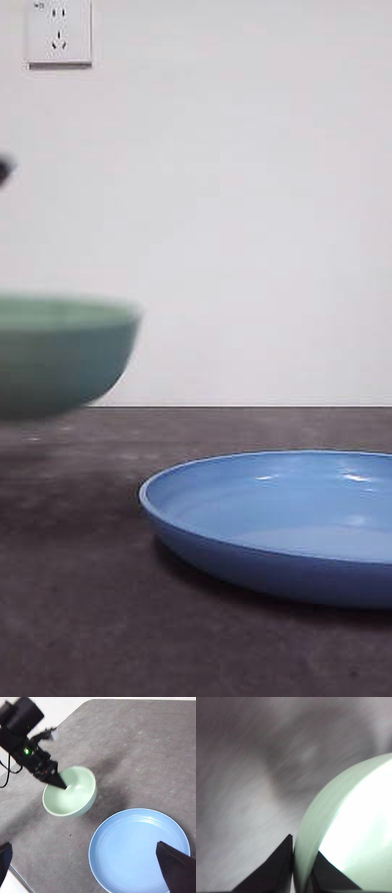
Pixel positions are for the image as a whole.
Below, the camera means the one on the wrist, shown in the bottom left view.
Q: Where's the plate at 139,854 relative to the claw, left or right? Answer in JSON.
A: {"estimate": "right"}
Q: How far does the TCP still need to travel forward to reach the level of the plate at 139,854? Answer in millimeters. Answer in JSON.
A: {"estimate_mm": 236}
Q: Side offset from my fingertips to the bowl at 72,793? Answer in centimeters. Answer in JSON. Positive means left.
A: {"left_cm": 2.9}
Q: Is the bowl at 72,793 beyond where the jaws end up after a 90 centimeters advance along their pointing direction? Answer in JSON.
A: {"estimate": false}
